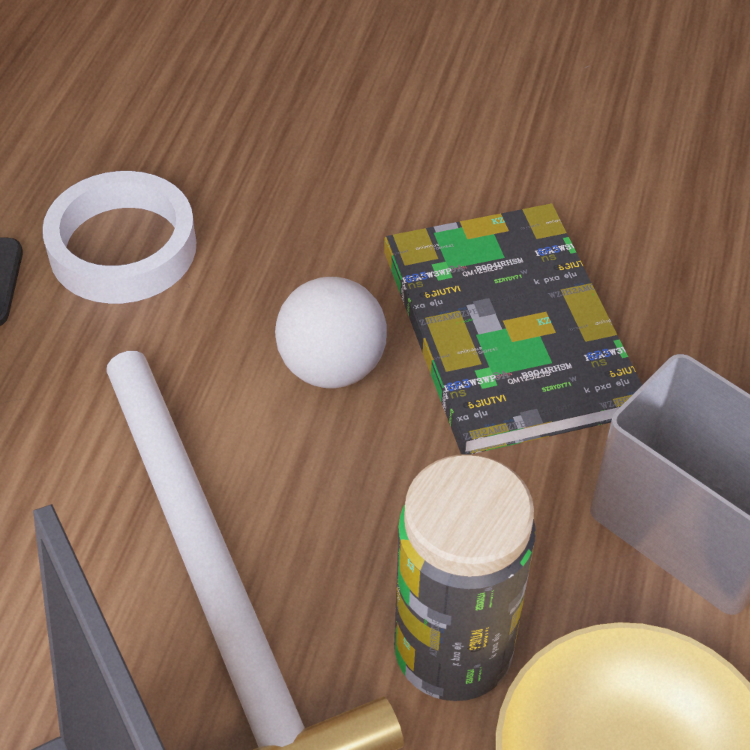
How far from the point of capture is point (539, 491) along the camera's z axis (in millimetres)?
794

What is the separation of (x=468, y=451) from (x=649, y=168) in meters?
0.280

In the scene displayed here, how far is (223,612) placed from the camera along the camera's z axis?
71.7 cm

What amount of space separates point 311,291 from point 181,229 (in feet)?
0.434

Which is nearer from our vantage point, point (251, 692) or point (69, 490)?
point (251, 692)

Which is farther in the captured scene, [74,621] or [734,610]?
[734,610]

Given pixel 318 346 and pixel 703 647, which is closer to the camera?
pixel 703 647

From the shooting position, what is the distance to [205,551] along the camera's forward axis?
739 millimetres

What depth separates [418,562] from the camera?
0.620 meters

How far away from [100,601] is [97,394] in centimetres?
14.4

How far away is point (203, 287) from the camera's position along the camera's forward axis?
0.890 meters

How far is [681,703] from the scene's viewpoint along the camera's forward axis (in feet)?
2.309

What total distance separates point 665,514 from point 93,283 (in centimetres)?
38.6

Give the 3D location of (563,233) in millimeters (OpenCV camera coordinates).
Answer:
(125, -93, 900)

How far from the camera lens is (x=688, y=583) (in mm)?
754

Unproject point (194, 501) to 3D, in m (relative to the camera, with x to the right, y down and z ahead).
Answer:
(-0.101, 0.071, 0.760)

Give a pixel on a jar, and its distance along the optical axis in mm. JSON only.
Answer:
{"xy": [462, 575], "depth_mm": 613}

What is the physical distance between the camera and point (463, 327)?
850 millimetres
